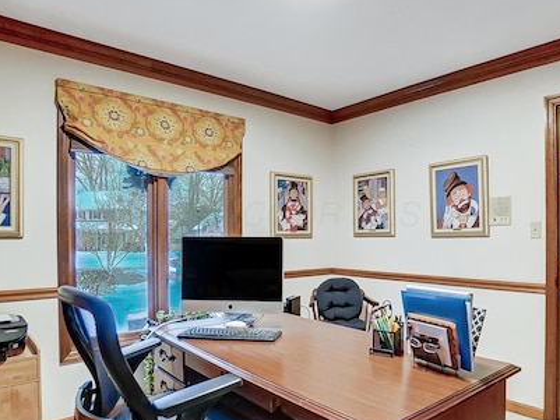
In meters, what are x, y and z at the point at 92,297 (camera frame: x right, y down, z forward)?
(-0.52, 0.25, 1.21)

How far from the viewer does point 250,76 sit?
338cm

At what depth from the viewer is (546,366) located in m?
2.52

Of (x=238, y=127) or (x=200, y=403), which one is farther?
(x=238, y=127)

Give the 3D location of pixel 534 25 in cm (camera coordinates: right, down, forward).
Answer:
(158, -115, 231)

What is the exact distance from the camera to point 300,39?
2.68m

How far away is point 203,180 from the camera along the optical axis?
11.5 feet

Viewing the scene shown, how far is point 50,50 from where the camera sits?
9.19 feet

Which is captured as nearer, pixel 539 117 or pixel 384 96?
pixel 539 117

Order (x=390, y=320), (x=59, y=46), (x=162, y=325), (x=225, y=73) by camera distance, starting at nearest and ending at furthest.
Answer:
(x=390, y=320) < (x=162, y=325) < (x=59, y=46) < (x=225, y=73)

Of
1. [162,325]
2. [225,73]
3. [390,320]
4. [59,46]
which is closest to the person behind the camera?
[390,320]

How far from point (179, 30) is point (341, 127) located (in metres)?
2.08

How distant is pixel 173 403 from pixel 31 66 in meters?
2.42

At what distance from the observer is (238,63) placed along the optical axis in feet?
10.3

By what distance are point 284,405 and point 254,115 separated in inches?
113

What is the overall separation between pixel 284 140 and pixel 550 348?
281cm

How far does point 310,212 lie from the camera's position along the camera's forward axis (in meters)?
4.08

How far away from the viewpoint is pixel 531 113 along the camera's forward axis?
2678 millimetres

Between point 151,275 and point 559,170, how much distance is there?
3.05m

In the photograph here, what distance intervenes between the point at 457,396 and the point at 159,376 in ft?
5.50

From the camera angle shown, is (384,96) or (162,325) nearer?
(162,325)

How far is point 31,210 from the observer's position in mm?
2727

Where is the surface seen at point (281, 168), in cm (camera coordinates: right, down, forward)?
(3, -40, 390)
